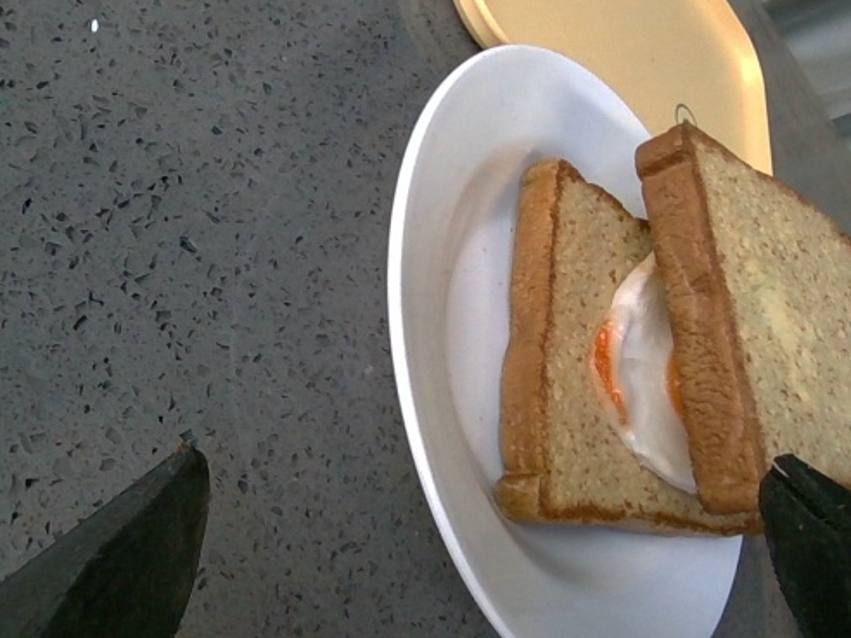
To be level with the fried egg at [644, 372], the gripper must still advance 9.9 centimetres.
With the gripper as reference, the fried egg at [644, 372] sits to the right.
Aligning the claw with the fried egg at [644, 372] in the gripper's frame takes 6.1 centimetres right and 4.8 centimetres down.
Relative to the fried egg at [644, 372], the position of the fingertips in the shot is lower.
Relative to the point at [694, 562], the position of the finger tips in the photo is higher.
